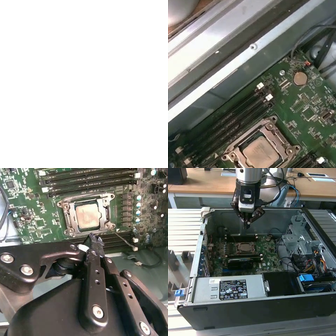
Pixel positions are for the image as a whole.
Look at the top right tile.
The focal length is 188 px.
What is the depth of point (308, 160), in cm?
27.3
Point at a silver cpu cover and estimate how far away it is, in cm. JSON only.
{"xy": [279, 137], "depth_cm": 27.2}
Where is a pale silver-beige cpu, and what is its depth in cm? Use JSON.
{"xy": [259, 154], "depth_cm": 27.0}
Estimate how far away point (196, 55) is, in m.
0.307
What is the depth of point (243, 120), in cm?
27.8
